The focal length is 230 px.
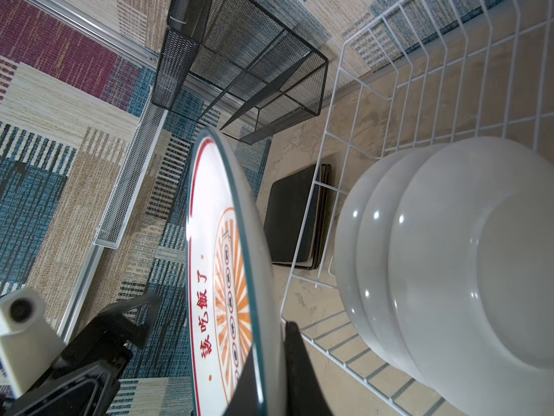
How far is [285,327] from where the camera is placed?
89 millimetres

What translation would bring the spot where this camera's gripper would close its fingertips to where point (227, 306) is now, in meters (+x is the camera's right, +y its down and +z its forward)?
(-0.032, 0.013, 0.064)

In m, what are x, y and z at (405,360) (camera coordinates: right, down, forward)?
(0.096, 0.106, 0.175)

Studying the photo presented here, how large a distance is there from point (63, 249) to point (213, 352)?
0.64 m

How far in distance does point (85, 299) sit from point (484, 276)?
0.81 metres

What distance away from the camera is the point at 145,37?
615 mm

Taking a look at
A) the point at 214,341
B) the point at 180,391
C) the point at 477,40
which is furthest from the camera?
the point at 180,391

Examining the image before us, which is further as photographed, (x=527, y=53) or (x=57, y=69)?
(x=57, y=69)

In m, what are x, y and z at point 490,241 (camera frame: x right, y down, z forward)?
(0.138, 0.020, 0.151)

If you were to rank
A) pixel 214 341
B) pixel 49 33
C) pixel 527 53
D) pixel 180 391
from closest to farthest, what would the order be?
pixel 214 341 → pixel 527 53 → pixel 49 33 → pixel 180 391

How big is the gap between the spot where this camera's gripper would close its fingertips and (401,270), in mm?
109

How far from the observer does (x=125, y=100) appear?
2.173 feet

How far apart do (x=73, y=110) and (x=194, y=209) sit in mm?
656

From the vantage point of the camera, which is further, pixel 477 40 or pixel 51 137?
pixel 51 137

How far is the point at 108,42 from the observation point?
0.63 m

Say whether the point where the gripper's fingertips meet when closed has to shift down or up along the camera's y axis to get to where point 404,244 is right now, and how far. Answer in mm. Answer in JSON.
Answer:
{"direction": "up", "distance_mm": 26}

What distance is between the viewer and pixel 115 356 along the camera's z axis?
27.9cm

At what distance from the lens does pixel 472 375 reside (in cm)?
15.0

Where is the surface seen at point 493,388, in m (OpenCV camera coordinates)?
(0.137, 0.107, 0.149)

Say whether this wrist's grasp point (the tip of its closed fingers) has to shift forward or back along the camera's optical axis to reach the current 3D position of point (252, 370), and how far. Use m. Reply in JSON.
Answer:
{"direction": "back", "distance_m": 0.028}

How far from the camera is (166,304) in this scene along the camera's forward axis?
2.367 feet

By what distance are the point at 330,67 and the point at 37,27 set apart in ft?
2.35

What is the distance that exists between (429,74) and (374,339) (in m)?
0.40

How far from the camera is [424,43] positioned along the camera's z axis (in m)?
0.41

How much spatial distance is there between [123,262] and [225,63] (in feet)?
1.93

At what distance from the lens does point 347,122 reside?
1.707 ft
